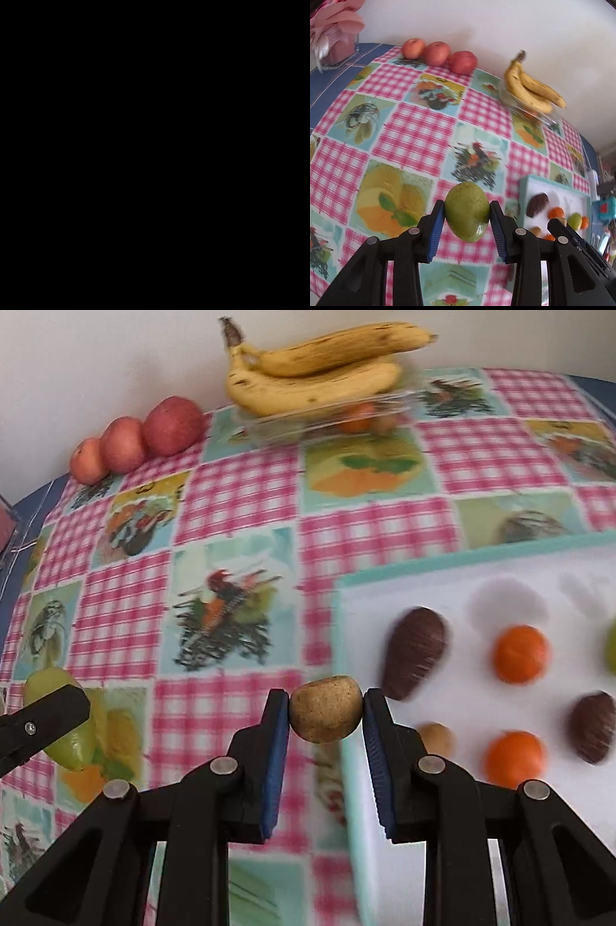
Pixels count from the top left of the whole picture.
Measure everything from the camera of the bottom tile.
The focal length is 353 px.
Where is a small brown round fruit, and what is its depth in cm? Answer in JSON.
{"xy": [325, 709], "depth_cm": 11.1}
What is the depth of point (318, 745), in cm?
20.9
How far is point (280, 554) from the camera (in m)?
0.28
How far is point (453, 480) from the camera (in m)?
0.27
